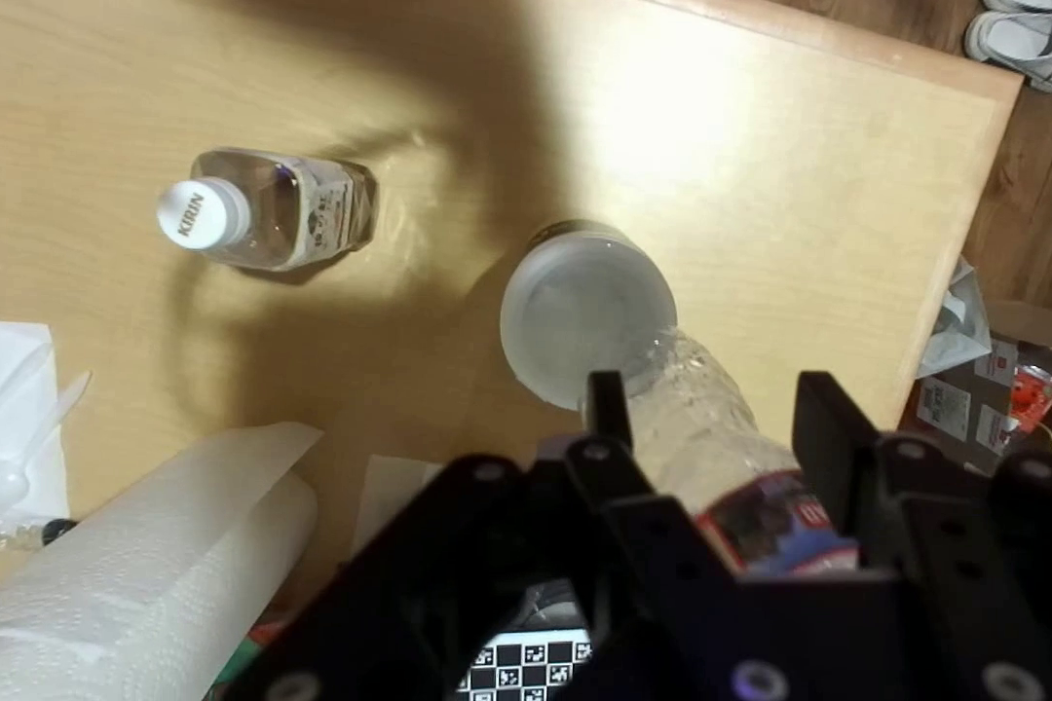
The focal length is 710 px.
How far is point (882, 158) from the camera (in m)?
0.53
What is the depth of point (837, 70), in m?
0.52
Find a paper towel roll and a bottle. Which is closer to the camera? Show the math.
Paper towel roll: pixel (117, 621), depth ≈ 30.1 cm
Bottle: pixel (268, 212), depth ≈ 34.2 cm
Depths: 30.1 < 34.2
Closer: paper towel roll
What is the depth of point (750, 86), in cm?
51.5
